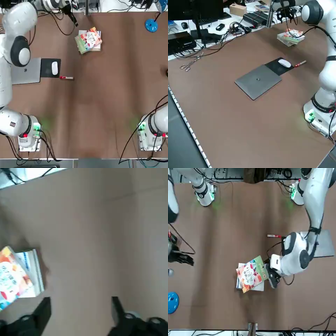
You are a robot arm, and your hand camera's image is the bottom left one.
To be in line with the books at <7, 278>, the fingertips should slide 291 mm left.
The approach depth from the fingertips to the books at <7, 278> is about 323 mm.
